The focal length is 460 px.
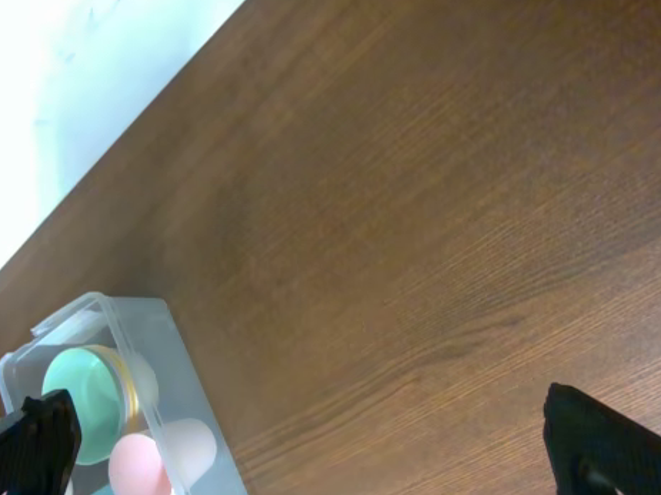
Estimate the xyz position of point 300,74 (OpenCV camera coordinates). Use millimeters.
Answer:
(-31, -174, 464)

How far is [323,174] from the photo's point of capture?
44.9 centimetres

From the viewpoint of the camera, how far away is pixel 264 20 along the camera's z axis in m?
0.483

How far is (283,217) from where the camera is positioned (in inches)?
18.25

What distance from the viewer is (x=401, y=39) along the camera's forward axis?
0.426 m

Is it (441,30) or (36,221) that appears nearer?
(441,30)

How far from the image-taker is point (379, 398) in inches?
16.50

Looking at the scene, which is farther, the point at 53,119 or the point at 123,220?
the point at 123,220

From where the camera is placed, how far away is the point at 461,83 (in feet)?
1.327

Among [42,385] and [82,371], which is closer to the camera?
[82,371]

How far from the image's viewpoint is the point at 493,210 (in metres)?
0.391

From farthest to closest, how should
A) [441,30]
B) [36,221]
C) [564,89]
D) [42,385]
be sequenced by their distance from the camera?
1. [36,221]
2. [42,385]
3. [441,30]
4. [564,89]

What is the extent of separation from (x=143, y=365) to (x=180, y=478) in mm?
106

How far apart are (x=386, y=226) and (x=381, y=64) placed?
0.494ft

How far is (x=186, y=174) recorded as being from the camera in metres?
0.513

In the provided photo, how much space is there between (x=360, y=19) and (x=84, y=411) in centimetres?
48.9

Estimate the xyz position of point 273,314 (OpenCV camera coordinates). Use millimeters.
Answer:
(-58, 67, 463)

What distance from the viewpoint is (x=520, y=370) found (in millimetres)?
377

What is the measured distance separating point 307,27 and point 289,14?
2.8 centimetres

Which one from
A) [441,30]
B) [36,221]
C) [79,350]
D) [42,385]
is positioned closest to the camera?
[441,30]

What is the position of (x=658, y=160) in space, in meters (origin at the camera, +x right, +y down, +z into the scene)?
(0.238, -0.063, 0.350)

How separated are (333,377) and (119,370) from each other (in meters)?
0.214

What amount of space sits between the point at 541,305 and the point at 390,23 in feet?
0.927
